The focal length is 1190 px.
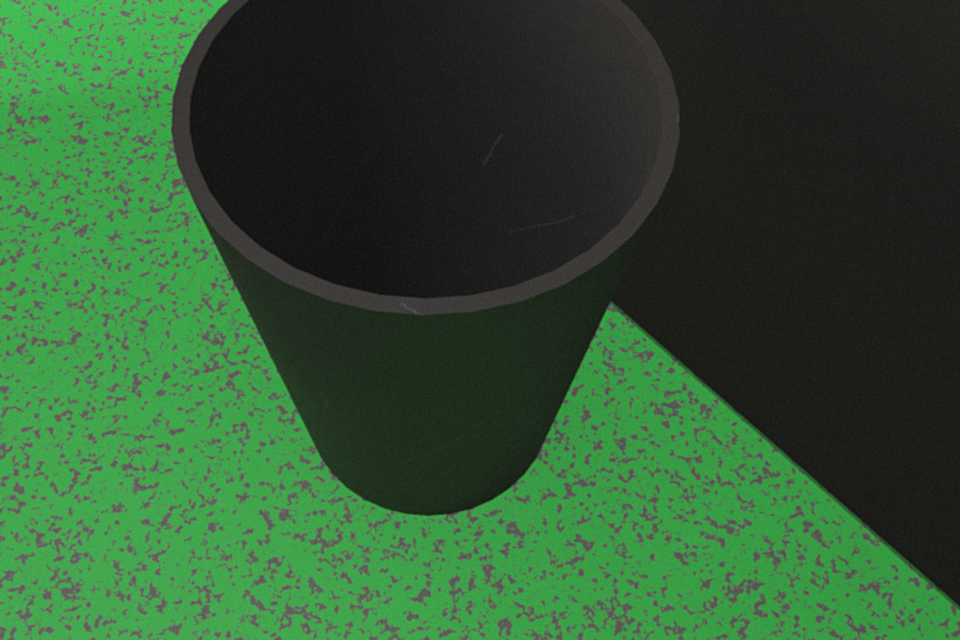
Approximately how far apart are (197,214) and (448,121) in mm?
98

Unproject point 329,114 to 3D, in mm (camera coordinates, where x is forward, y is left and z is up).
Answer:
(250, 32, 43)

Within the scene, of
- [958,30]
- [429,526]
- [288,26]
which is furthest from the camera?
[958,30]

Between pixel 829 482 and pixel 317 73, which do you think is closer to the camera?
pixel 317 73

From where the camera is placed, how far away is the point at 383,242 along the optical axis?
288 millimetres

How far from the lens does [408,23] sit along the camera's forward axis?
0.788 ft

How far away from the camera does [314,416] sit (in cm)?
24.6

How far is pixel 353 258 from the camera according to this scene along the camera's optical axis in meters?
0.286

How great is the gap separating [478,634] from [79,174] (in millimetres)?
170

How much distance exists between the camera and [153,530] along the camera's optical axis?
278 mm

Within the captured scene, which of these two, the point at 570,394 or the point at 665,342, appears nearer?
the point at 570,394

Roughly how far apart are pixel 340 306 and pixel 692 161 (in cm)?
27.5

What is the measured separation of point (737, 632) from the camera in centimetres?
27.0

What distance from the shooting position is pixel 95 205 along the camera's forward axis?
32.7 centimetres

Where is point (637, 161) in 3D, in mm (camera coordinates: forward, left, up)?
(219, -29, 29)

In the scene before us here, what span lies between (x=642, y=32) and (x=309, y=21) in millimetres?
64

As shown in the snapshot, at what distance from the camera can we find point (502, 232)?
28.2cm
